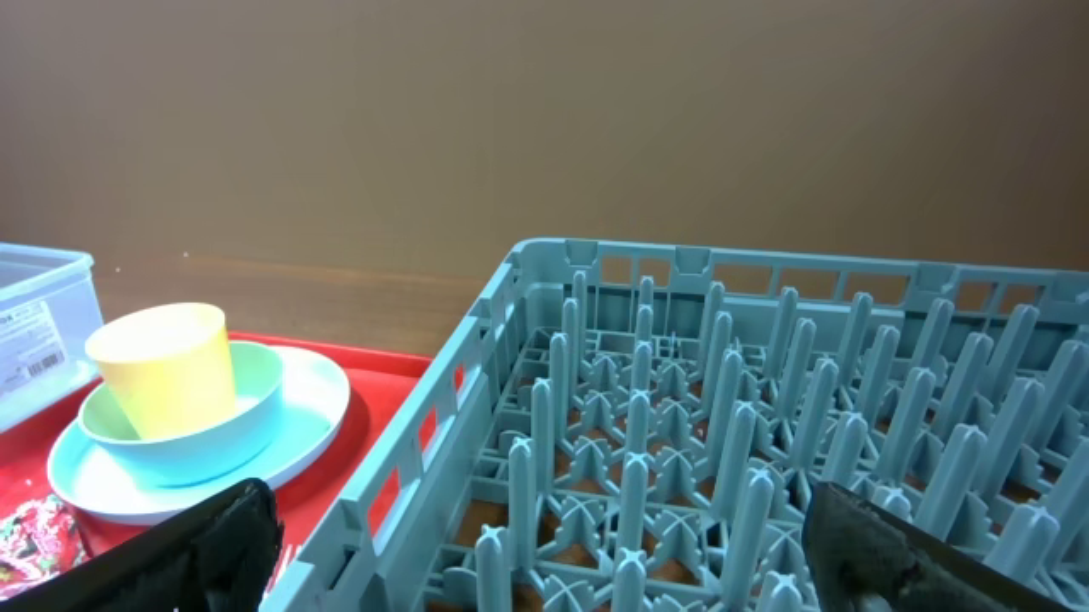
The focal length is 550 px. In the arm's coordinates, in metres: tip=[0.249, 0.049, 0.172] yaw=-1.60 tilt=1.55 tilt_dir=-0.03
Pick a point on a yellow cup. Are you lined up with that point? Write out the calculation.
Yellow cup: at (160, 349)
Where the gripper would land if lowered vertically: below the image
Gap right in the image ≈ -0.226 m
Gap up in the image ≈ 0.212 m
Image right, in the arm's axes = (cos(yaw), sin(yaw)) = (cos(-1.60), sin(-1.60)) = (-0.029, -1.000)
Image up, in the arm's axes = (-sin(yaw), cos(yaw)) = (1.000, -0.029)
Move = gap right × image right + gap up × image up = -0.226 × (-0.029, -1.000) + 0.212 × (1.000, -0.029) = (0.219, 0.220) m
Target = tip + move = (0.249, 0.049) + (0.219, 0.220) = (0.468, 0.269) m
Distance to move = √(0.219² + 0.220²) = 0.310 m
Lined up (within 0.02 m)? 0.310 ≥ 0.02, so no
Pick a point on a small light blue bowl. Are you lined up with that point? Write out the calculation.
Small light blue bowl: at (182, 459)
Where the gripper would land if lowered vertically: below the image
Gap right in the image ≈ -0.207 m
Gap up in the image ≈ 0.178 m
Image right, in the arm's axes = (cos(yaw), sin(yaw)) = (cos(-1.60), sin(-1.60)) = (-0.029, -1.000)
Image up, in the arm's axes = (-sin(yaw), cos(yaw)) = (1.000, -0.029)
Move = gap right × image right + gap up × image up = -0.207 × (-0.029, -1.000) + 0.178 × (1.000, -0.029) = (0.184, 0.202) m
Target = tip + move = (0.249, 0.049) + (0.184, 0.202) = (0.433, 0.251) m
Distance to move = √(0.184² + 0.202²) = 0.273 m
Lined up (within 0.02 m)? 0.273 ≥ 0.02, so no
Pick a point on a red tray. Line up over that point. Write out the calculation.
Red tray: at (383, 373)
Where the gripper would land if lowered vertically: below the image
Gap right in the image ≈ -0.133 m
Gap up in the image ≈ 0.327 m
Image right, in the arm's axes = (cos(yaw), sin(yaw)) = (cos(-1.60), sin(-1.60)) = (-0.029, -1.000)
Image up, in the arm's axes = (-sin(yaw), cos(yaw)) = (1.000, -0.029)
Move = gap right × image right + gap up × image up = -0.133 × (-0.029, -1.000) + 0.327 × (1.000, -0.029) = (0.331, 0.124) m
Target = tip + move = (0.249, 0.049) + (0.331, 0.124) = (0.580, 0.173) m
Distance to move = √(0.331² + 0.124²) = 0.353 m
Already lined up (within 0.02 m)? 0.353 ≥ 0.02, so no
